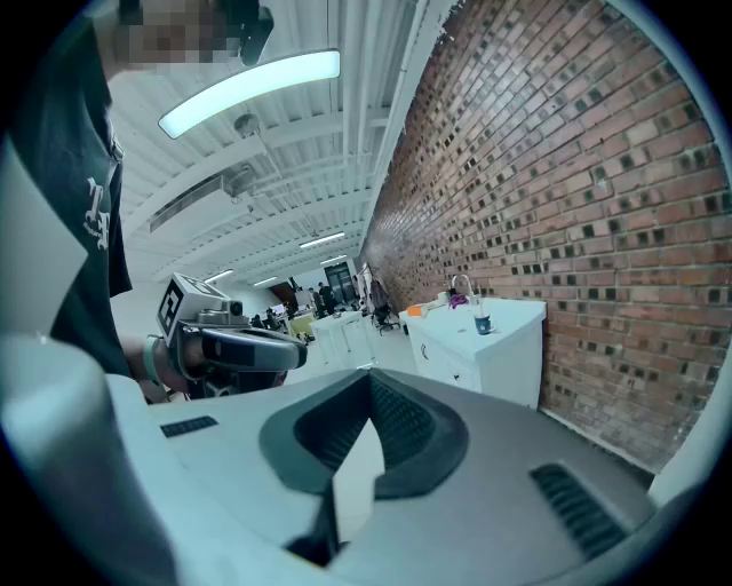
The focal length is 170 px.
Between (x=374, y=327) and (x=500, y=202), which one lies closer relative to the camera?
(x=500, y=202)

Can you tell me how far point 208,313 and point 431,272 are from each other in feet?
6.09

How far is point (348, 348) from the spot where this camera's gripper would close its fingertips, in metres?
3.29

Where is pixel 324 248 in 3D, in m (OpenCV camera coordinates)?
(-1.277, -1.117, 4.835)

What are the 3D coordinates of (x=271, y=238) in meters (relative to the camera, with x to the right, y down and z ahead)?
(-2.502, -1.265, 4.033)

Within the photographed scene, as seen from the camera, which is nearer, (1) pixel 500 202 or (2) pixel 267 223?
(1) pixel 500 202

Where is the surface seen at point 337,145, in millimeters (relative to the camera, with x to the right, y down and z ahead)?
(-394, -1832, 1847)

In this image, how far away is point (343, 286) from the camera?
4.96 meters

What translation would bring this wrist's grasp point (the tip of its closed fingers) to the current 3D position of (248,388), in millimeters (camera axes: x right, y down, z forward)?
(-135, 67, 57)

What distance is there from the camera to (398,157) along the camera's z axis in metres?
1.60

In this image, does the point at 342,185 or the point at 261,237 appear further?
the point at 261,237

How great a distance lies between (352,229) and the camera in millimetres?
4714

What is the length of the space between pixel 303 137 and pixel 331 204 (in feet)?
6.43

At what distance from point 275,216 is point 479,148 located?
3.54 metres

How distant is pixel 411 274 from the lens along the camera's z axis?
2.39 m

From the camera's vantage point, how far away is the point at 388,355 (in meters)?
2.44

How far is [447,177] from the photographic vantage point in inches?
41.52

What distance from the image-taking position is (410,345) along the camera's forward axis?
2471 millimetres

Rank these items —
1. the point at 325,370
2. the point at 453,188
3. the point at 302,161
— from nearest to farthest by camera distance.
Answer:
the point at 453,188
the point at 302,161
the point at 325,370

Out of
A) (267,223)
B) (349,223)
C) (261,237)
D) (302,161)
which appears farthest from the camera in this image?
(349,223)

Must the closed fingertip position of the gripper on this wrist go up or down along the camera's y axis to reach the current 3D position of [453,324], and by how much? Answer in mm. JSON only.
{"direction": "down", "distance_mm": 178}

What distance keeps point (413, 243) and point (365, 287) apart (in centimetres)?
191.8

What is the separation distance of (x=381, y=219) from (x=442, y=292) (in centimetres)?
197.0

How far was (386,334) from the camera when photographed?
322.0 cm

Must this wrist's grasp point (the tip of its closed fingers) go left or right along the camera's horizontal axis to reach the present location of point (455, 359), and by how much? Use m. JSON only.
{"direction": "right", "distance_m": 0.452}

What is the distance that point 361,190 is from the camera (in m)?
3.27

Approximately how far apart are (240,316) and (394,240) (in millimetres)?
2679
